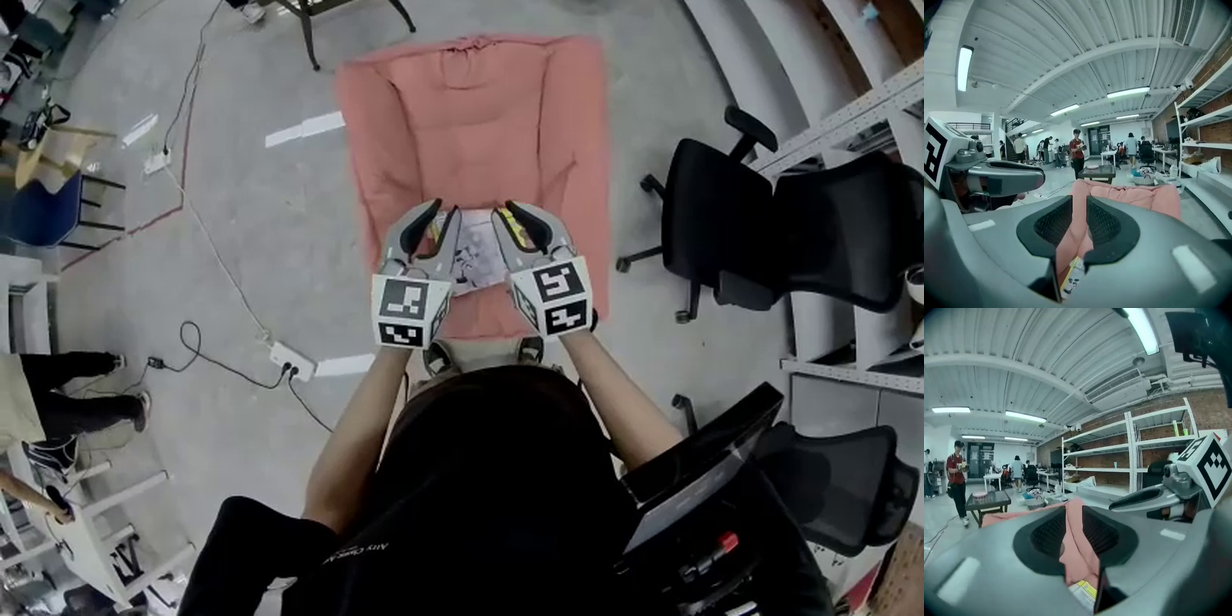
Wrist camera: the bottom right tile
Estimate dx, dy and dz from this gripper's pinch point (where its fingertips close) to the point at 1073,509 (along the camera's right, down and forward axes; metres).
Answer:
(-0.029, 0.266, 0.462)

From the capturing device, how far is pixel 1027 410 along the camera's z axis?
244.6 centimetres

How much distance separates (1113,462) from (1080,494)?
1.411 meters

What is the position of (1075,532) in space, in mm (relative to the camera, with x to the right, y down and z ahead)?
(-8, 442, 488)

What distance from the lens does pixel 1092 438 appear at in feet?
8.396

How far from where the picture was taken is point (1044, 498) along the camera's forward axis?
6.834 feet

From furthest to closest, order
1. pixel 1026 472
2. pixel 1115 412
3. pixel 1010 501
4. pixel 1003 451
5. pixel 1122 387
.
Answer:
pixel 1003 451 > pixel 1026 472 > pixel 1115 412 > pixel 1122 387 > pixel 1010 501

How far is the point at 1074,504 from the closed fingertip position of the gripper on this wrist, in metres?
0.546

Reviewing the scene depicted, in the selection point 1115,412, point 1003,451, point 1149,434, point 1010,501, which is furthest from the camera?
point 1003,451

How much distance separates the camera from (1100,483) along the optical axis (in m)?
2.391

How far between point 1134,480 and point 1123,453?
0.891m

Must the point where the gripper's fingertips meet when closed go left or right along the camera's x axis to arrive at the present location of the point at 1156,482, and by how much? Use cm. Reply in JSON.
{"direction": "right", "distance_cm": 98.3}

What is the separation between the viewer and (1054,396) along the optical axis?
2055 millimetres

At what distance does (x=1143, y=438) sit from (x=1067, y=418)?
2.724 meters

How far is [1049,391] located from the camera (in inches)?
73.03

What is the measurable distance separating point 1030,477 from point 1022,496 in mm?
2259

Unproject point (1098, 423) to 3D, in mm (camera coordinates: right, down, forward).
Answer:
(618, -1158, 2612)

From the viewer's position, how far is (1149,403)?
1.542 metres

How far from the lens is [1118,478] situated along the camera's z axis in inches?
84.54

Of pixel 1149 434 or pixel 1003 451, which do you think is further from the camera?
pixel 1003 451

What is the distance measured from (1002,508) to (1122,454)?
107.75 inches

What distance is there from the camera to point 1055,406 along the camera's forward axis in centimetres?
248.8

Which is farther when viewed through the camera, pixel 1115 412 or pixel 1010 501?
pixel 1115 412

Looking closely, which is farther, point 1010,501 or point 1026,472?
point 1026,472

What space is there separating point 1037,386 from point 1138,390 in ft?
7.261

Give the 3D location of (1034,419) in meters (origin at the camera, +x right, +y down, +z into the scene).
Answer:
(-1.295, -1.299, 2.439)

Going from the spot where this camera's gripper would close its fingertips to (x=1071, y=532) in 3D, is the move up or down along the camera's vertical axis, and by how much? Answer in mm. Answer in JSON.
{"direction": "down", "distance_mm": 398}
